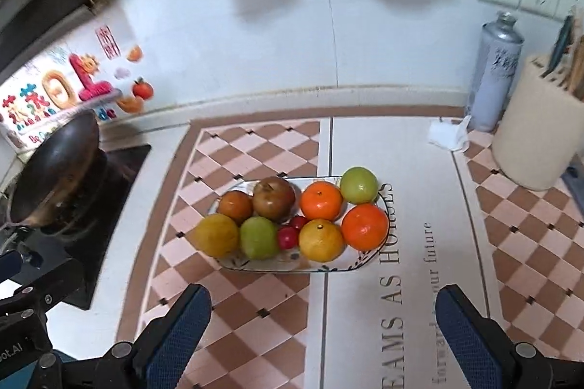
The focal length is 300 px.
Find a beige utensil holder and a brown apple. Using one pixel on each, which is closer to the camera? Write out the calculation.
Beige utensil holder: pixel (547, 137), depth ~ 35.9 cm
Brown apple: pixel (275, 196), depth ~ 41.5 cm
Comparison: 35.9 < 41.5
Closer: beige utensil holder
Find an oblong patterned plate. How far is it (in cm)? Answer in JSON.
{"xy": [363, 260], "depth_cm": 38.6}
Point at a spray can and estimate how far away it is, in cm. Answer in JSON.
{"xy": [496, 77], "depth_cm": 43.2}
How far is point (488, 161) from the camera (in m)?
0.494
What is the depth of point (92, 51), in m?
0.453
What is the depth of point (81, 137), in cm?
50.9
